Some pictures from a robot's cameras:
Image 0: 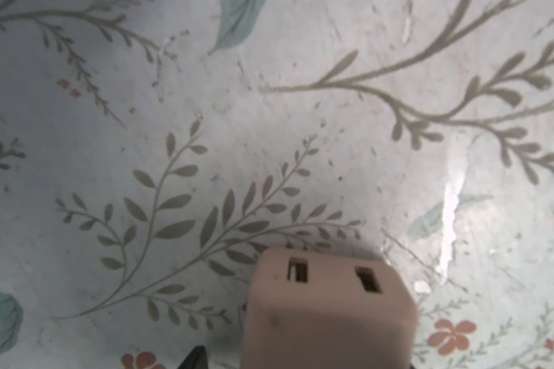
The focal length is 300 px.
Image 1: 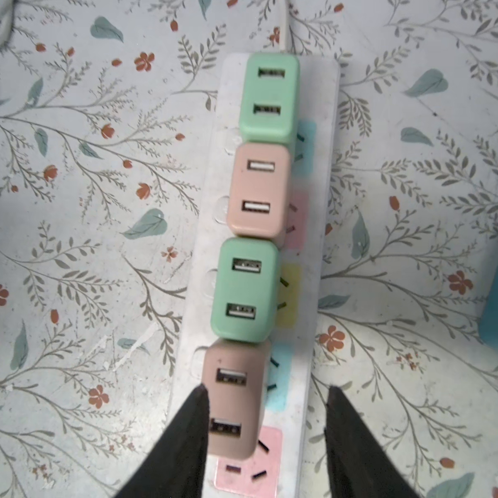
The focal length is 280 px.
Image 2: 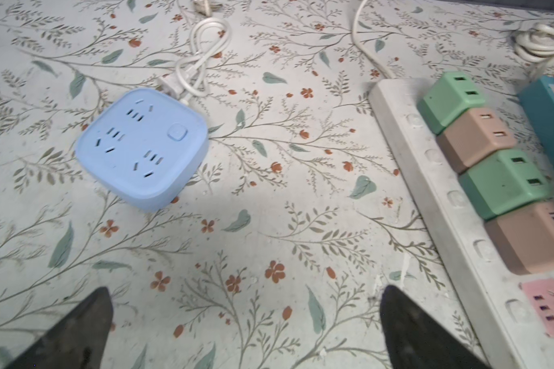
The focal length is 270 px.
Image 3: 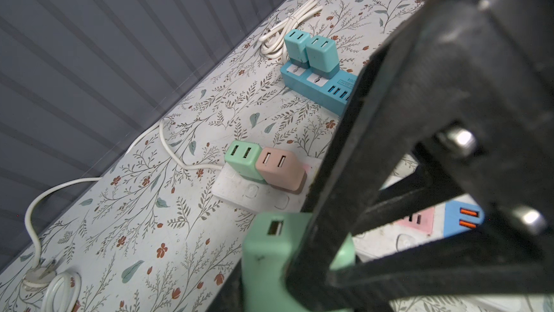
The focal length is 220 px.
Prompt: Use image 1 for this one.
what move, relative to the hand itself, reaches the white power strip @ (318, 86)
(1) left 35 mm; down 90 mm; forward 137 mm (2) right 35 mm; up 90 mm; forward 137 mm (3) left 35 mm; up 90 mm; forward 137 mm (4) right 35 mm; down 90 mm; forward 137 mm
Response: (2) right 35 mm; up 90 mm; forward 137 mm

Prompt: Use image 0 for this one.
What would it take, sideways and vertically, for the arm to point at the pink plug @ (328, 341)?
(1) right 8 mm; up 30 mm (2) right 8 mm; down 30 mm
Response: (1) right 8 mm; up 30 mm

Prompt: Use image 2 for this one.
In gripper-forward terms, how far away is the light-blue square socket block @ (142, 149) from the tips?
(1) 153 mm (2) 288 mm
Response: (1) 153 mm

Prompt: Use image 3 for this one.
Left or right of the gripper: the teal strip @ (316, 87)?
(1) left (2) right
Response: (2) right

